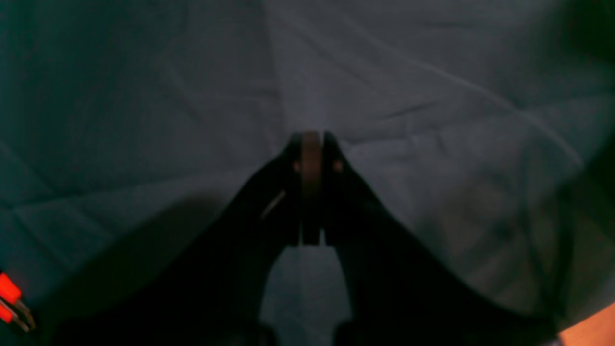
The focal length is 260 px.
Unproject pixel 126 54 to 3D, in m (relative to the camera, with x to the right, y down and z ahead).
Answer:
(-0.108, -0.070, 0.150)

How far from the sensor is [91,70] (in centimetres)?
15.0

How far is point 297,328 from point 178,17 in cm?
20.6

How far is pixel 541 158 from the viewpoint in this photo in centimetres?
16.3

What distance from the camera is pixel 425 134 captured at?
159 mm

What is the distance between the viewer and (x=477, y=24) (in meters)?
0.15

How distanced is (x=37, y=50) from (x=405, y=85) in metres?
0.22

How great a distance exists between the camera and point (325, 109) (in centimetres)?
15.6

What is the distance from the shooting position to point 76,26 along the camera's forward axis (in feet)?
0.48

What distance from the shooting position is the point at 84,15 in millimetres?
147

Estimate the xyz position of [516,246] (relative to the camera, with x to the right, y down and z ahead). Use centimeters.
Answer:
(13.3, 4.7, 17.0)

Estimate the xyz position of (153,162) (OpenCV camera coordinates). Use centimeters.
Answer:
(-9.7, -0.8, 15.8)

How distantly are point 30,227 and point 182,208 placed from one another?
9.8 cm

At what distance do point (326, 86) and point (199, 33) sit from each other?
0.08 m

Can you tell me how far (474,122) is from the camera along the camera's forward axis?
15.9cm

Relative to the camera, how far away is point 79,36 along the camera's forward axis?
14.8cm

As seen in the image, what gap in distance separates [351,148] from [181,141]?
103mm

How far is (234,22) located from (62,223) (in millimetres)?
163
